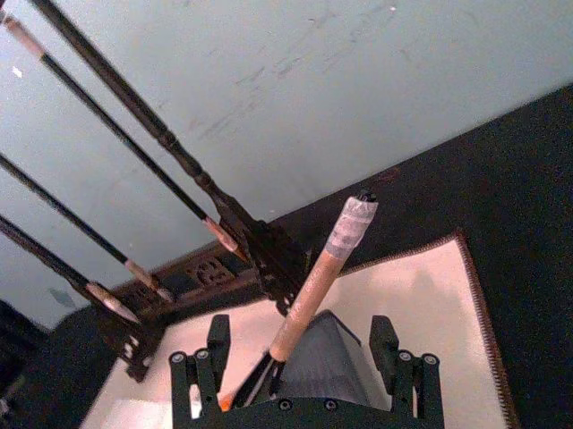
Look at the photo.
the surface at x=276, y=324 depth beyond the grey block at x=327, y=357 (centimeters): 12.4
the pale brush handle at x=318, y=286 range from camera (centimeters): 18.8
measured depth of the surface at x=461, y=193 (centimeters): 32.4
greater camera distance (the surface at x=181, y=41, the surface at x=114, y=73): surface at x=181, y=41
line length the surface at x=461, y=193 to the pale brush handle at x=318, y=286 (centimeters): 20.7
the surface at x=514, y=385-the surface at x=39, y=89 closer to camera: surface at x=514, y=385
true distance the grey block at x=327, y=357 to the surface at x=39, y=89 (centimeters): 49.5
